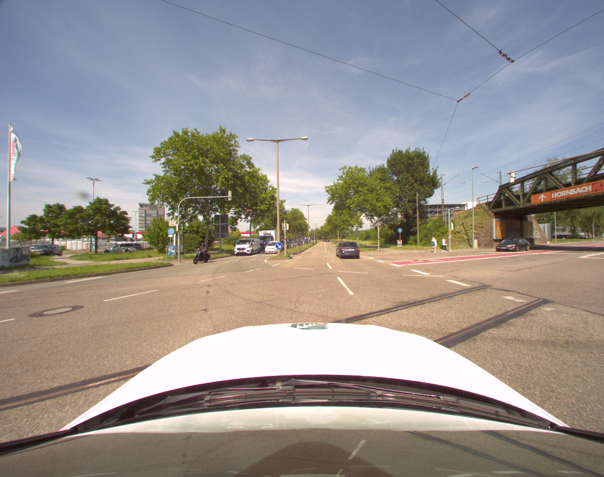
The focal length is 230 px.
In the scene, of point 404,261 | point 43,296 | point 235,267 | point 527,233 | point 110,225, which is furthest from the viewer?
point 527,233

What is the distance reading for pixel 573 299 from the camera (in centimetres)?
538

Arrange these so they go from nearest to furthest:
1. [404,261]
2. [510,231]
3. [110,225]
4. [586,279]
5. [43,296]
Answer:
[43,296]
[586,279]
[404,261]
[110,225]
[510,231]

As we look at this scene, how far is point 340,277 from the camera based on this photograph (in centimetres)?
912

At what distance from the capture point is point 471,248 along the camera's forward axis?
28.5 m

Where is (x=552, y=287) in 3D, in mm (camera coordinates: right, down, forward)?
(7228, 1467, 6643)

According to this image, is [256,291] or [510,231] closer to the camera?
[256,291]

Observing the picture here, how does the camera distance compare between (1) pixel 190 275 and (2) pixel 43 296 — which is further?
(1) pixel 190 275

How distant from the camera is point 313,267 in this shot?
1283cm

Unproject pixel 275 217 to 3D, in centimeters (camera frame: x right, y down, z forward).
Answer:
(-732, -467, 5355)

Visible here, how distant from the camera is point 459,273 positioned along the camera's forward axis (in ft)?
31.4

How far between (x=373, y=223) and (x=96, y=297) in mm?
31993

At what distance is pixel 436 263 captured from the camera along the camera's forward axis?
560 inches

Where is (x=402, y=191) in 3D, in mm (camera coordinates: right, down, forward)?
(15839, -7472, 37230)

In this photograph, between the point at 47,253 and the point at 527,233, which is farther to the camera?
the point at 527,233

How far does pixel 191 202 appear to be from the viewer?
985 inches

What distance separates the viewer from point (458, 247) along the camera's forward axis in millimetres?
29321

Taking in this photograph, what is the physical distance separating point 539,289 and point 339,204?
3008 centimetres

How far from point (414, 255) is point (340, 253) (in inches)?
308

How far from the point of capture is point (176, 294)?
6.90 m

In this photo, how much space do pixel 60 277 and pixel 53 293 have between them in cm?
425

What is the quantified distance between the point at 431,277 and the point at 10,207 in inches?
1310

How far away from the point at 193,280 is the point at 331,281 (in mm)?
5613
